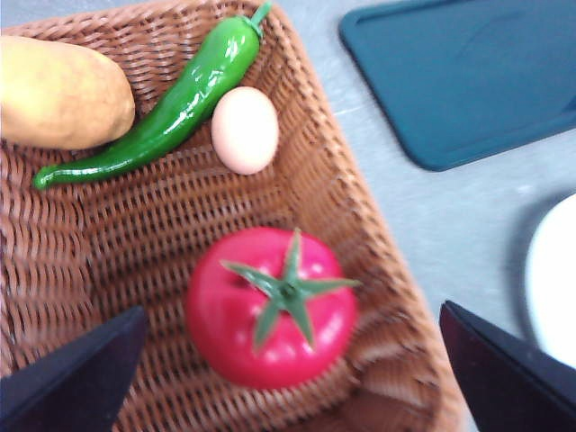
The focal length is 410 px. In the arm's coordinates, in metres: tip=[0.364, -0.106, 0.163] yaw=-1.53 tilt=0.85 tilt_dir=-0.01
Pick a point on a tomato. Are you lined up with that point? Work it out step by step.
Tomato: pixel (268, 332)
Where the gripper would land, going straight down: (290, 350)
Gap right in the picture ≈ -0.009 m
Gap up in the picture ≈ 0.005 m
Picture right, in the arm's axes = (cos(yaw), sin(yaw)) = (cos(-1.53), sin(-1.53)) = (0.041, -0.999)
Picture up, in the arm's axes = (-sin(yaw), cos(yaw)) = (0.999, 0.041)
Move = gap right × picture right + gap up × picture up = -0.009 × (0.041, -0.999) + 0.005 × (0.999, 0.041) = (0.005, 0.009) m
Target = tip + move = (0.364, -0.106) + (0.005, 0.009) = (0.369, -0.097) m
Distance to move = √(0.005² + 0.009²) = 0.010 m
Lined up (within 0.02 m)? 0.010 < 0.02, so yes
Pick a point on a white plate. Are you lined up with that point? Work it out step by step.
White plate: pixel (551, 261)
Where the gripper would land, going straight down: (290, 350)
Gap right in the picture ≈ 0.182 m
Gap up in the picture ≈ 0.072 m
Picture right, in the arm's axes = (cos(yaw), sin(yaw)) = (cos(-1.53), sin(-1.53)) = (0.041, -0.999)
Picture up, in the arm's axes = (-sin(yaw), cos(yaw)) = (0.999, 0.041)
Move = gap right × picture right + gap up × picture up = 0.182 × (0.041, -0.999) + 0.072 × (0.999, 0.041) = (0.079, -0.179) m
Target = tip + move = (0.364, -0.106) + (0.079, -0.179) = (0.443, -0.285) m
Distance to move = √(0.079² + (-0.179)²) = 0.196 m
Lined up (within 0.02 m)? 0.196 ≥ 0.02, so no
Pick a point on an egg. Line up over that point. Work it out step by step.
Egg: pixel (245, 119)
Where the gripper would land, going straight down: (290, 350)
Gap right in the picture ≈ -0.026 m
Gap up in the picture ≈ 0.139 m
Picture right, in the arm's axes = (cos(yaw), sin(yaw)) = (cos(-1.53), sin(-1.53)) = (0.041, -0.999)
Picture up, in the arm's axes = (-sin(yaw), cos(yaw)) = (0.999, 0.041)
Move = gap right × picture right + gap up × picture up = -0.026 × (0.041, -0.999) + 0.139 × (0.999, 0.041) = (0.138, 0.032) m
Target = tip + move = (0.364, -0.106) + (0.138, 0.032) = (0.502, -0.074) m
Distance to move = √(0.138² + 0.032²) = 0.142 m
Lined up already (within 0.02 m)? 0.142 ≥ 0.02, so no
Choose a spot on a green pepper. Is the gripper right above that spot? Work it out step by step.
Green pepper: pixel (229, 49)
Where the gripper would land, going straight down: (290, 350)
Gap right in the picture ≈ -0.038 m
Gap up in the picture ≈ 0.185 m
Picture right, in the arm's axes = (cos(yaw), sin(yaw)) = (cos(-1.53), sin(-1.53)) = (0.041, -0.999)
Picture up, in the arm's axes = (-sin(yaw), cos(yaw)) = (0.999, 0.041)
Move = gap right × picture right + gap up × picture up = -0.038 × (0.041, -0.999) + 0.185 × (0.999, 0.041) = (0.183, 0.046) m
Target = tip + move = (0.364, -0.106) + (0.183, 0.046) = (0.547, -0.060) m
Distance to move = √(0.183² + 0.046²) = 0.189 m
Lined up (within 0.02 m)? 0.189 ≥ 0.02, so no
